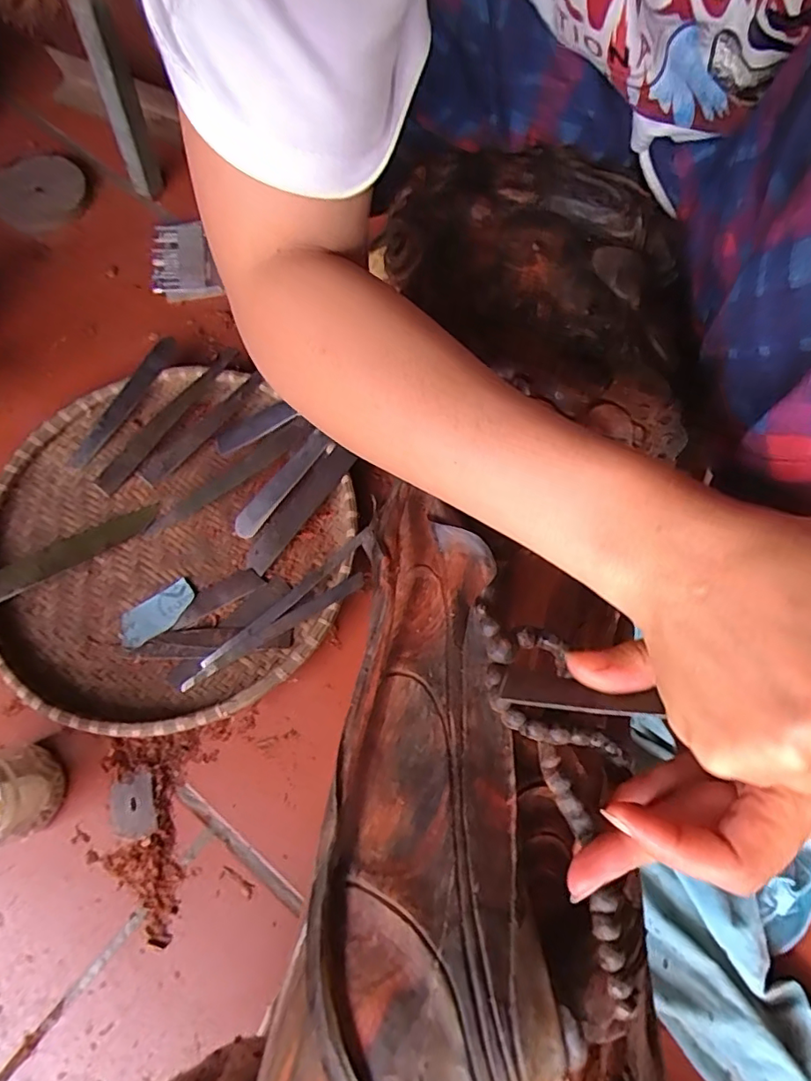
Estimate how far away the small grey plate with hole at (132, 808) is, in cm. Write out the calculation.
Edge pixels: (135, 770), (135, 841)
True span ≈ 6.0 cm
Span in pixels = 841 - 770 = 71 px
Focal length ≈ 540 px
Depth = focal length × true span / span in pixels = 540 × 6.0 / 71 = 45.6 cm
